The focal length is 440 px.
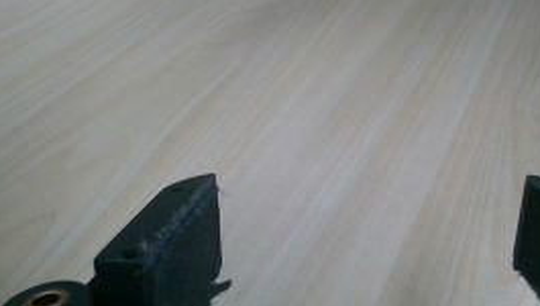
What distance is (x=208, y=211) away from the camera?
9.5cm

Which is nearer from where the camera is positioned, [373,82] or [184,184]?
[184,184]

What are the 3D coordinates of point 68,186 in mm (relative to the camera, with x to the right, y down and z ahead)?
(-84, 15, 199)

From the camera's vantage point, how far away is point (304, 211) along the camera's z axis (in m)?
0.18

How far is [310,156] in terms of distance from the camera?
0.20 m

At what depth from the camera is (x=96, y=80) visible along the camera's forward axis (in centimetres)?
24.6

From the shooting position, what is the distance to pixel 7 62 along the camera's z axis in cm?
26.3

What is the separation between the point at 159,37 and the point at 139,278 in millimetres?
222

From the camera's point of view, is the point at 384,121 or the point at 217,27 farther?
the point at 217,27

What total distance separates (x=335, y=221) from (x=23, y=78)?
0.18 metres

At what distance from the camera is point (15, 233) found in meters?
0.18

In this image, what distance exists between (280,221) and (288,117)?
2.35 inches

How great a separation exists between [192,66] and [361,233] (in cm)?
13.5

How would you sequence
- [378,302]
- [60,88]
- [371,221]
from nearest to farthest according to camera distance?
[378,302] → [371,221] → [60,88]

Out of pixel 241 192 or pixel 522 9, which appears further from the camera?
pixel 522 9

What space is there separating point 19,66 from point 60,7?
59 millimetres

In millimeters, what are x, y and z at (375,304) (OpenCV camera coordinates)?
(37, 53, 150)

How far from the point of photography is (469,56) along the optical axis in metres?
0.24

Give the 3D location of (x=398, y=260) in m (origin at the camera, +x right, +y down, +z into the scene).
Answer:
(0.048, 0.040, 0.160)

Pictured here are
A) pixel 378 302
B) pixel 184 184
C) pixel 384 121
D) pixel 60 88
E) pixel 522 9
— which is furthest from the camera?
pixel 522 9

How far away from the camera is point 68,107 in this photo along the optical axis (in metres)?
0.23

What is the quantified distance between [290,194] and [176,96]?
0.09m

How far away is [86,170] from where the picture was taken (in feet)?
0.67
